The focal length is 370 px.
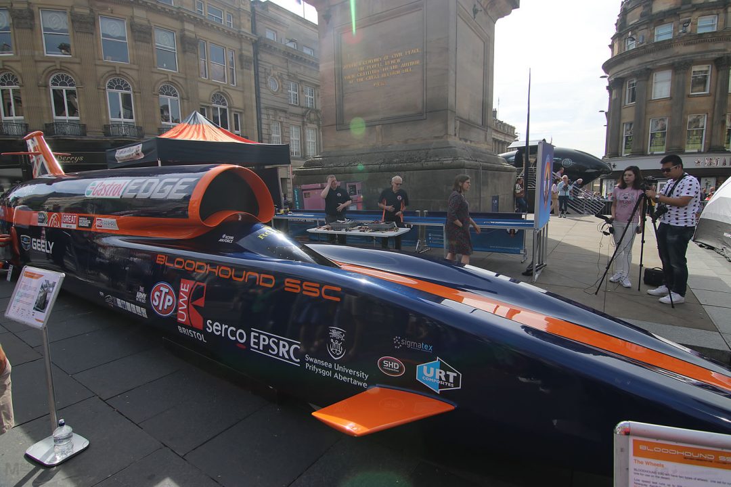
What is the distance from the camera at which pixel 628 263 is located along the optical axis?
554cm

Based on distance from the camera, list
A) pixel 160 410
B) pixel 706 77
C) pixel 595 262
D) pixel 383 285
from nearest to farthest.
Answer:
pixel 383 285 < pixel 160 410 < pixel 595 262 < pixel 706 77

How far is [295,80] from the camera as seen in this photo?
1352 inches

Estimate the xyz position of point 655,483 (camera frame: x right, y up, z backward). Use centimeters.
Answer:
(82, -68, -105)

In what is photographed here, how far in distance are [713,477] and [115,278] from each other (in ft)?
14.1

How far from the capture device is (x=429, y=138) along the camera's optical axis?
8.66 metres

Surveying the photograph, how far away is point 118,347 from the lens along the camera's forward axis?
3611mm

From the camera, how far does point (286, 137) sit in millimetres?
33719

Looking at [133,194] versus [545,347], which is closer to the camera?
[545,347]

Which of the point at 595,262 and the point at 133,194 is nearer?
the point at 133,194

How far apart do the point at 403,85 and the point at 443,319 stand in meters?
8.05

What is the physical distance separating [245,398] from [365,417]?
4.59ft

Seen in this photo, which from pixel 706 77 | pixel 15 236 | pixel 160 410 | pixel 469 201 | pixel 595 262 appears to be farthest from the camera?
pixel 706 77

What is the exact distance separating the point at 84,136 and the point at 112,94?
129 inches

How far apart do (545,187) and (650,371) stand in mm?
5053

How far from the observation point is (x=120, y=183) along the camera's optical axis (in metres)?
4.06

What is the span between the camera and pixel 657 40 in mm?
30531

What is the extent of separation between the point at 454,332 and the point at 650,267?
255 inches

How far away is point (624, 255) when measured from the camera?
5590mm

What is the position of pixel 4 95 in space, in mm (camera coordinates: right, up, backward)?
(-20990, 8636, -21609)

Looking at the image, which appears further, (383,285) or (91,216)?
(91,216)

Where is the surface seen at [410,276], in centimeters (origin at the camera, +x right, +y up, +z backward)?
(36, -26, -297)

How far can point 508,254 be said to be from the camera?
7.75 metres
